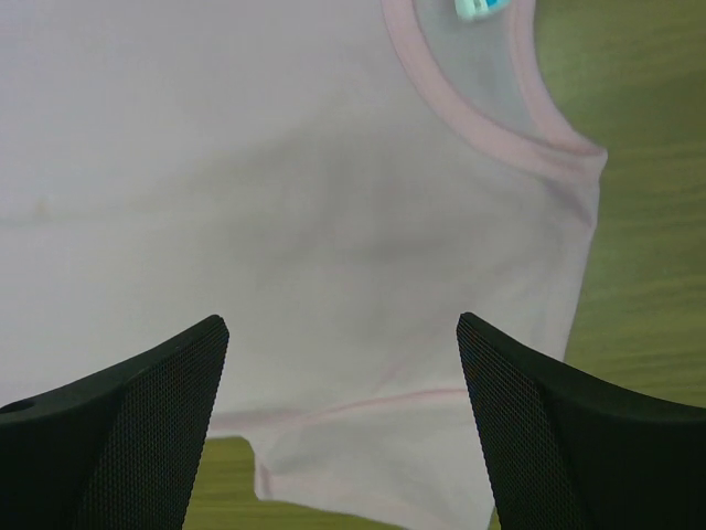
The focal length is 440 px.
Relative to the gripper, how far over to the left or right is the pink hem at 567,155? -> right by 0.109 m
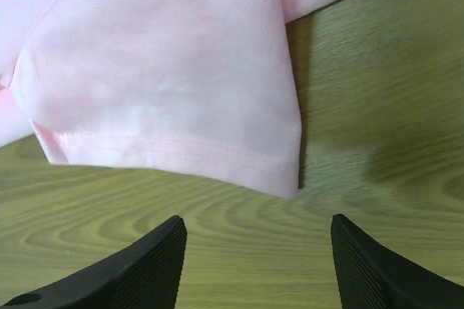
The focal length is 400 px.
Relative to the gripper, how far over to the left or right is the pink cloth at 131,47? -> left by 0.052 m
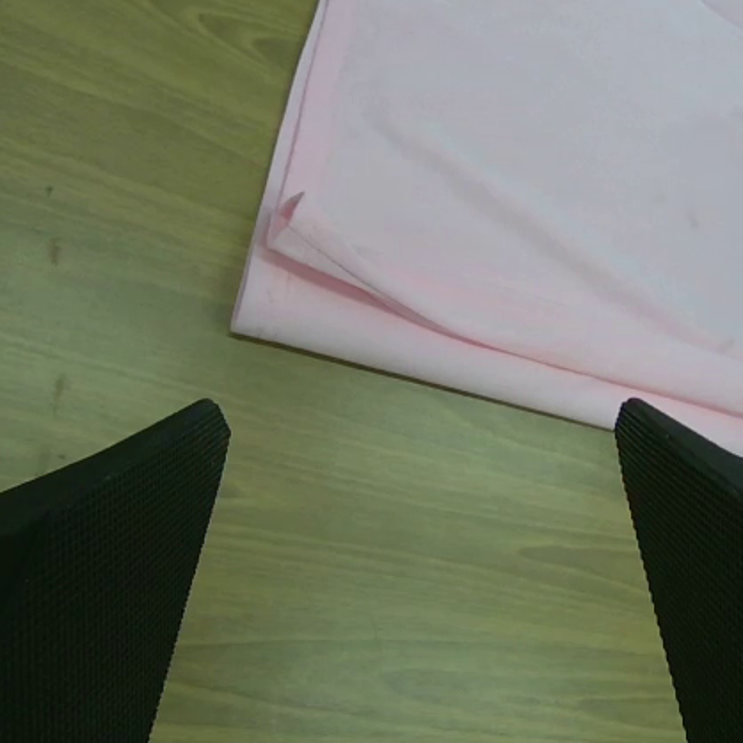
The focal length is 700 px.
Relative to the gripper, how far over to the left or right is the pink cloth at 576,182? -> right by 0.086 m
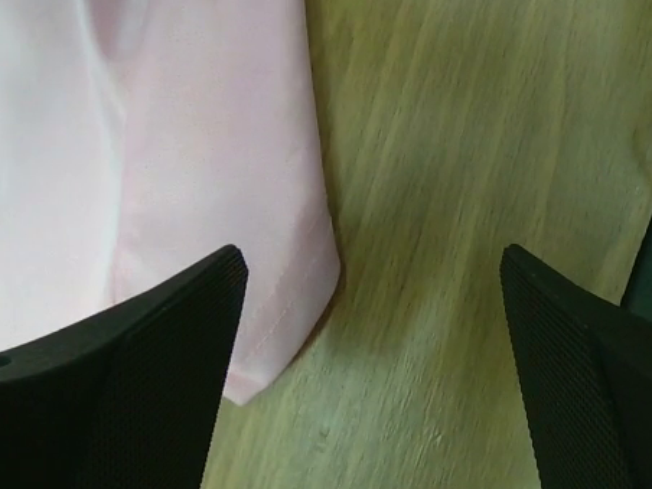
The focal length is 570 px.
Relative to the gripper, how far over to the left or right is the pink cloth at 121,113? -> left by 0.091 m
